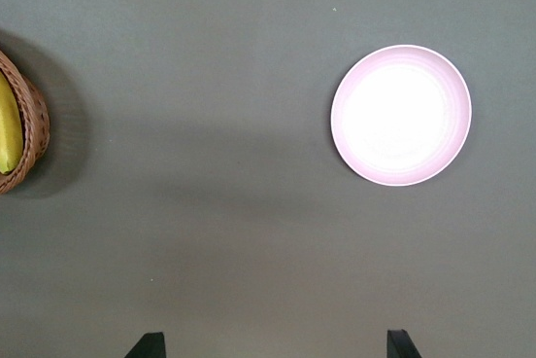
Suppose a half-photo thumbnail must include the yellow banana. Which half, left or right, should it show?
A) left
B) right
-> A
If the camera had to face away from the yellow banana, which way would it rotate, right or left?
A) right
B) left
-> A
